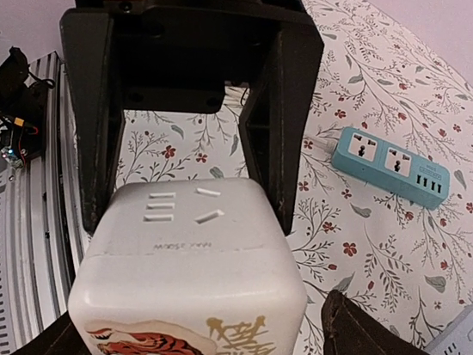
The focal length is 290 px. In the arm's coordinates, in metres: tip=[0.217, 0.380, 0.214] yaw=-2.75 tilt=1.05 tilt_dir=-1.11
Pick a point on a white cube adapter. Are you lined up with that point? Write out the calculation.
White cube adapter: at (187, 283)
Where the gripper would land if lowered straight down: (211, 311)
Error right in the image ≈ 0.001 m
Error up in the image ≈ 0.002 m
Image right, in the arm's axes = (cos(yaw), sin(yaw)) = (cos(-2.75), sin(-2.75)) = (-0.924, -0.382)
Image up, in the arm's axes = (-sin(yaw), cos(yaw)) = (0.382, -0.924)
Move = error right × image right + error up × image up = 0.001 × (-0.924, -0.382) + 0.002 × (0.382, -0.924) = (0.000, -0.002) m
Goal = tip + move = (0.217, 0.380) + (0.000, -0.002) = (0.217, 0.378) m
Length of the move = √(0.000² + (-0.002)²) = 0.002 m
Lined up (within 0.02 m)? 0.002 < 0.02, so yes
